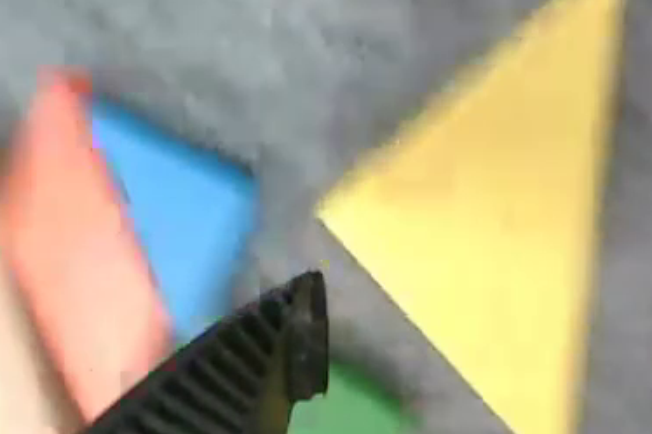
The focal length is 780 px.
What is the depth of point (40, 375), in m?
0.156
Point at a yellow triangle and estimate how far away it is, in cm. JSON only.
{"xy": [469, 218], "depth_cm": 14.3}
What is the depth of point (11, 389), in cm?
15.6
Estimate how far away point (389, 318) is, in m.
0.158
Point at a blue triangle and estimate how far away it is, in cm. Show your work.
Pixel: (190, 201)
Opposite edges: (132, 221), (248, 173)
Apparent size = √((248 − 132)² + (221 − 173)²) = 126 px
True size ≈ 2.3 cm
Depth = focal length × true size ÷ apparent size = 780 × 2.3 ÷ 126 = 14.2 cm
